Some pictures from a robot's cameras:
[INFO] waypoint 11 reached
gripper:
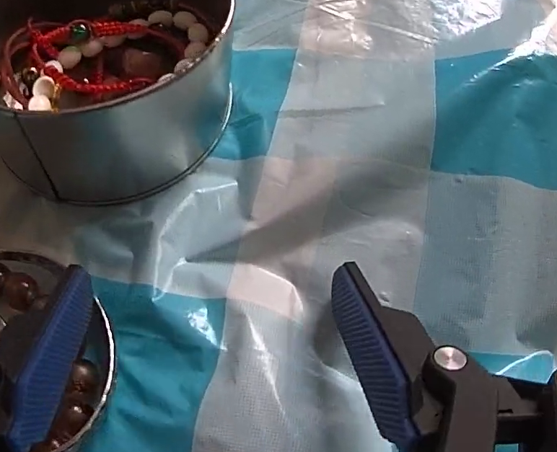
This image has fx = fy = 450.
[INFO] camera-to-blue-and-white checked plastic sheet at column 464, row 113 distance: 144mm
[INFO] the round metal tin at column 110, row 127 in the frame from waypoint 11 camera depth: 109mm
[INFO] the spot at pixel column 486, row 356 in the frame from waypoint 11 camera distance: 121mm
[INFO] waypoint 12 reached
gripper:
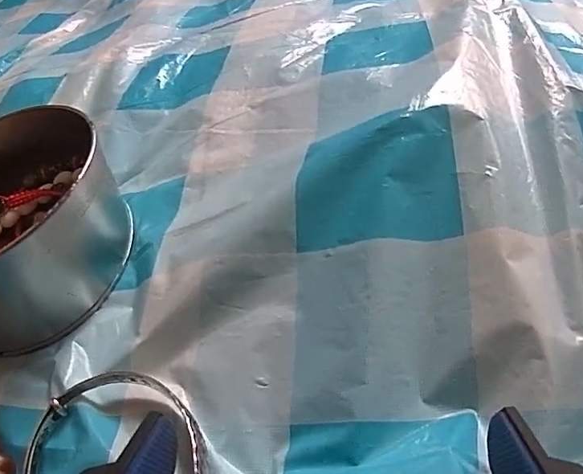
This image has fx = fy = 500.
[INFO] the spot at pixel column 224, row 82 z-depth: 251mm
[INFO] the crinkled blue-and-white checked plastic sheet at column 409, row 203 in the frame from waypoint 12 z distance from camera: 159mm
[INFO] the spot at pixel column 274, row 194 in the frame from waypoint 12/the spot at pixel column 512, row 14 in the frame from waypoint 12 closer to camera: the spot at pixel column 274, row 194 in the frame from waypoint 12
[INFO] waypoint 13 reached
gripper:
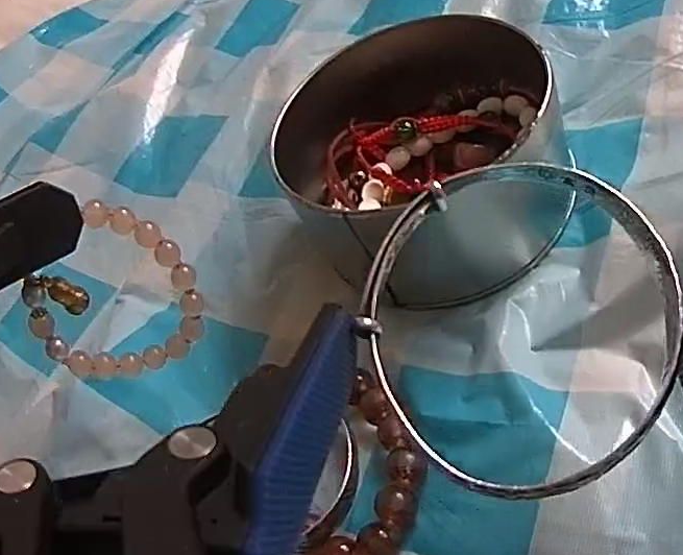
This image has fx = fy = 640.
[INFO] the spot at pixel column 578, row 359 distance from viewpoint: 170mm
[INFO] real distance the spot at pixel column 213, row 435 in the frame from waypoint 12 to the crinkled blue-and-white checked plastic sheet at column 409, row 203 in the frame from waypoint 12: 95mm
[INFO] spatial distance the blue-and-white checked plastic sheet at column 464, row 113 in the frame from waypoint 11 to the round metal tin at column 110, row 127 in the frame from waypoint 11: 117mm
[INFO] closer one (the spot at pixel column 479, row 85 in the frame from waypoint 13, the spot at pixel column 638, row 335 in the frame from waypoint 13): the spot at pixel column 638, row 335 in the frame from waypoint 13
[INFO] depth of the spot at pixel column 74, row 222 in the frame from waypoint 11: 136mm
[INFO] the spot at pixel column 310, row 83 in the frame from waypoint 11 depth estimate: 161mm
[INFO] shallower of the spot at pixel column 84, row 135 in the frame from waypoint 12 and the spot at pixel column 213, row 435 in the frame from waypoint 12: the spot at pixel column 213, row 435 in the frame from waypoint 12
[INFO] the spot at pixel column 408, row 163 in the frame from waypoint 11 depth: 142mm
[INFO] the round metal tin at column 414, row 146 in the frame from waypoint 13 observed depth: 226mm
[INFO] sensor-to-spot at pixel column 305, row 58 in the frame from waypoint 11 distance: 167mm
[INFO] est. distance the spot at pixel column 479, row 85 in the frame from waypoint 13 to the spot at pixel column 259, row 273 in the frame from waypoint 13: 111mm
